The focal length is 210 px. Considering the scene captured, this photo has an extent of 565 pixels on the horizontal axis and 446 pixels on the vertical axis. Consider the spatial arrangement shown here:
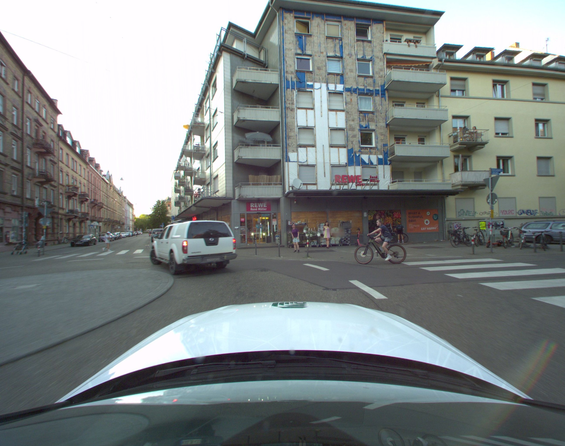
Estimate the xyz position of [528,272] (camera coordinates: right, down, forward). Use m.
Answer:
(6.95, 1.45, 6.08)

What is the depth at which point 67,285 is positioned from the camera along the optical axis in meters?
5.39

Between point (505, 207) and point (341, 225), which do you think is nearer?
point (341, 225)

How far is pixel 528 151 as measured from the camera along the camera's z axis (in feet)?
58.7

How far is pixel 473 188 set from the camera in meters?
16.9

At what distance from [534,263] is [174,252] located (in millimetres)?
12379

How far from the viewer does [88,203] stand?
44.2 m

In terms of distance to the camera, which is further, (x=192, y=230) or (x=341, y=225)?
(x=341, y=225)

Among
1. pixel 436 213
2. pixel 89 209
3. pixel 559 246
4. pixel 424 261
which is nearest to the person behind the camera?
pixel 424 261

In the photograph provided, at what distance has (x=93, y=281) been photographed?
5.91 meters

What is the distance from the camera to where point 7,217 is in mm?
19586

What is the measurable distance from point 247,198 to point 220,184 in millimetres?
2675

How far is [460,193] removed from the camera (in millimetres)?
16919

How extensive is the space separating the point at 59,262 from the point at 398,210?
21.0 meters

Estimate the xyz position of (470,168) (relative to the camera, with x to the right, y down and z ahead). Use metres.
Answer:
(15.07, -4.30, 17.30)

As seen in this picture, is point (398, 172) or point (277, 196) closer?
point (277, 196)

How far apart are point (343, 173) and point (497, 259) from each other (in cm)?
983

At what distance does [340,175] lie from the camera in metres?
15.7

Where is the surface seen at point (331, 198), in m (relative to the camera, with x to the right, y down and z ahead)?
(3.30, -1.64, 15.36)

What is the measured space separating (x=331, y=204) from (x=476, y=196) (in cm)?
1225

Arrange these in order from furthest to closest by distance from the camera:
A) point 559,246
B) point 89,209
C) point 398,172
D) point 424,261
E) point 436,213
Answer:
point 89,209 > point 398,172 > point 436,213 > point 559,246 > point 424,261

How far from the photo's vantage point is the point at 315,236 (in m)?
15.0

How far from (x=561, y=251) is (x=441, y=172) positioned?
853 cm
